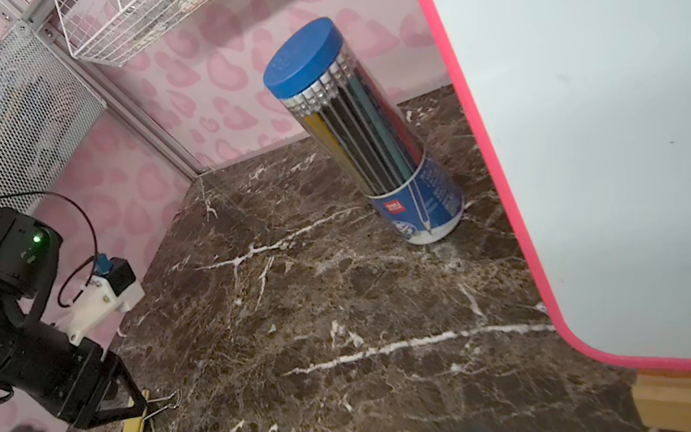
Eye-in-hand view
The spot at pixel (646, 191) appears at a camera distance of 23.5 cm.
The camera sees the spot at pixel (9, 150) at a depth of 58.7 cm.
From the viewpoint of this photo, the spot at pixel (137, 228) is 83.4 cm away.
